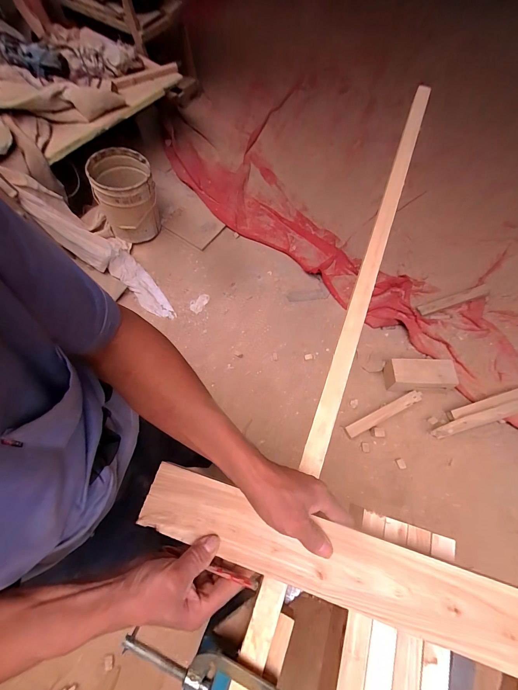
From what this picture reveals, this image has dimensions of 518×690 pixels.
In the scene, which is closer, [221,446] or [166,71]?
[221,446]

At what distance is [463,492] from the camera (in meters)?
1.152

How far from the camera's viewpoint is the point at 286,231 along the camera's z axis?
1.792m

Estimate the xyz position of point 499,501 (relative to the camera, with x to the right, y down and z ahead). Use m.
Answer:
(0.945, 0.615, 1.139)

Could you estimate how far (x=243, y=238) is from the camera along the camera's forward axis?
1.794 meters

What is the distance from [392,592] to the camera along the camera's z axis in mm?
320

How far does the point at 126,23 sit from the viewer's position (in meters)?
1.709

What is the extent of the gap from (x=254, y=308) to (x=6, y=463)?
1.413m

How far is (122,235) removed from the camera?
169.0 cm

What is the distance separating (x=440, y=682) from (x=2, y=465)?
1.671ft

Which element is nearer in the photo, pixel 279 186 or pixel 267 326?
pixel 267 326

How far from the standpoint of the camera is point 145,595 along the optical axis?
0.295m

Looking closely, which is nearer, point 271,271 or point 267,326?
point 267,326

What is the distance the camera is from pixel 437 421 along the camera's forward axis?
126.4 cm

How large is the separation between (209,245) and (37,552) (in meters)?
1.725

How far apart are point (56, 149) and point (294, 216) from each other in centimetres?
134.4

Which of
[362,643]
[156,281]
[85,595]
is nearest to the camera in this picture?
[85,595]

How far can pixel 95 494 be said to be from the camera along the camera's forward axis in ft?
1.246

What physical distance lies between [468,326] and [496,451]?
60.4 cm

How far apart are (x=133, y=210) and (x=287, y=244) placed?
0.875 meters

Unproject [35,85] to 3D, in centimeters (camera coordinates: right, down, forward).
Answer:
(-112.0, -130.3, 145.0)

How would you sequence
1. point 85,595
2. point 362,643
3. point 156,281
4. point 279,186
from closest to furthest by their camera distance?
1. point 85,595
2. point 362,643
3. point 156,281
4. point 279,186

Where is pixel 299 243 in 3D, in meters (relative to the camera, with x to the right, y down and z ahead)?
(0.247, -0.614, 1.742)
